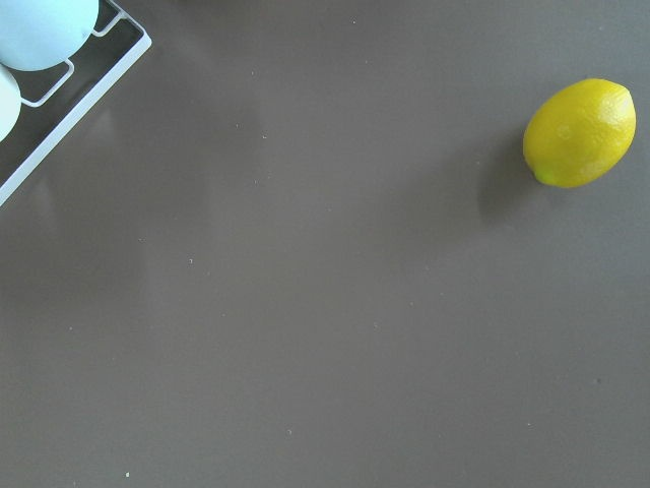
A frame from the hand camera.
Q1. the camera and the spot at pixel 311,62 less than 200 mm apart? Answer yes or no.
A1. no

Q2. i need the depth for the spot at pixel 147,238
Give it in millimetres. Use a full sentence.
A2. The spot at pixel 147,238 appears at a camera distance of 361 mm.

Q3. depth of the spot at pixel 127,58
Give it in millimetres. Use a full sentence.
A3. Looking through the camera, the spot at pixel 127,58 is about 366 mm away.

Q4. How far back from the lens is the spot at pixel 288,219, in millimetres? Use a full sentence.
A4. The spot at pixel 288,219 lies at roughly 365 mm from the camera.

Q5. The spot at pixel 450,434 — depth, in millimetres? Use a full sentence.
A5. From where the picture was taken, the spot at pixel 450,434 is about 360 mm away.

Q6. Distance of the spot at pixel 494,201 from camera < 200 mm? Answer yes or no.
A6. no

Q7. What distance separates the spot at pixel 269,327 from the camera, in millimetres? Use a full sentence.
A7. From the viewpoint of this photo, the spot at pixel 269,327 is 360 mm away.

